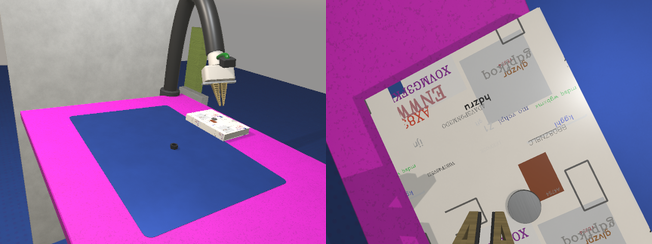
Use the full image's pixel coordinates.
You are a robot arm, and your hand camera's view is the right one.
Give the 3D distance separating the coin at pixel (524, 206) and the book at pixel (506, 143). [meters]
Approx. 0.038 meters.
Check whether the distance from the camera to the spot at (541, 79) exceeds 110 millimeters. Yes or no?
Yes.
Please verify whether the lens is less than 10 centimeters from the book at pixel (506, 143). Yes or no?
No.
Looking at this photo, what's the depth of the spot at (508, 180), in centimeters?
Approx. 18.8 centimeters.
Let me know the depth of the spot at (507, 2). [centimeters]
Approx. 21.0 centimeters.
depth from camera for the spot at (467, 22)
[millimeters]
Approx. 215 millimeters.
